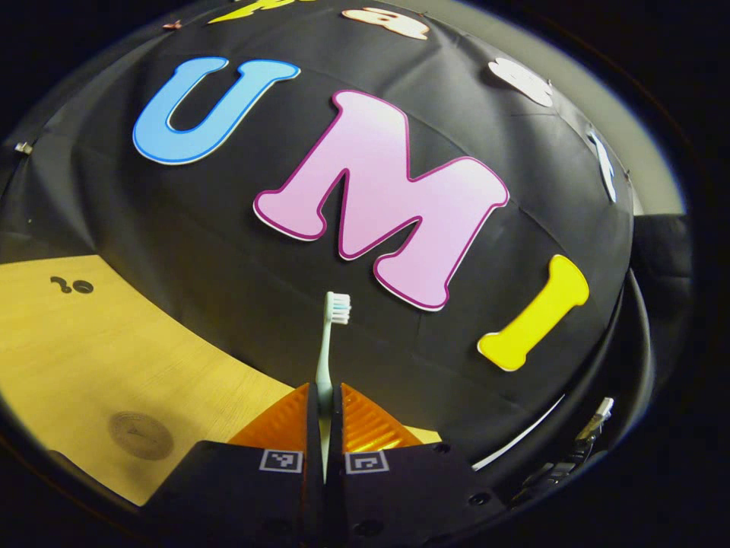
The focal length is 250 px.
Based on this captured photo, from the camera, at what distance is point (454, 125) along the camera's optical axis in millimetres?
353

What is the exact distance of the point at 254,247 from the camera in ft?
1.20

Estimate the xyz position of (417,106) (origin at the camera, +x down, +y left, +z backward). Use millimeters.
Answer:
(-343, -110, -337)

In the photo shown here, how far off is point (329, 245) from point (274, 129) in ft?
0.79

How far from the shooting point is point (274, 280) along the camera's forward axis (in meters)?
0.39

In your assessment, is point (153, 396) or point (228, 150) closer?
point (153, 396)

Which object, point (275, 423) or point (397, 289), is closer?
point (275, 423)

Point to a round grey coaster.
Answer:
[141,434]

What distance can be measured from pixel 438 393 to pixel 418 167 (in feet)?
1.73

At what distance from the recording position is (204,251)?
361mm

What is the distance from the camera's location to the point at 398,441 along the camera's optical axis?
2.89 inches

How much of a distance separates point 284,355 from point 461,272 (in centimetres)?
37.7

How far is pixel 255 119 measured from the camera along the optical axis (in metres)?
0.30

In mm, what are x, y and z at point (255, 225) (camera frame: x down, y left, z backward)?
(-90, 174, -355)

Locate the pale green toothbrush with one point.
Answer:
(326,347)

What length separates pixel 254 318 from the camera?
40.7 cm

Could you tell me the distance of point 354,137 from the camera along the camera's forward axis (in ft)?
1.09

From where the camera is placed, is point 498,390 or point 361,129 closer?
point 361,129

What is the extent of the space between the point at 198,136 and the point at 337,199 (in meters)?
0.29
